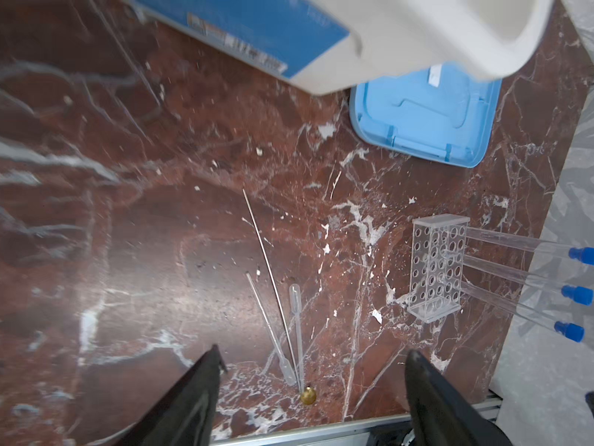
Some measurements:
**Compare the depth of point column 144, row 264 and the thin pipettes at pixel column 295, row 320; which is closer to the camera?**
Should be point column 144, row 264.

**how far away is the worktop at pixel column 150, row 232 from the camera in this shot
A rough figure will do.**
I'd say 22 centimeters.

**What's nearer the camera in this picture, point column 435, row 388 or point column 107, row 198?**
I'd say point column 435, row 388.

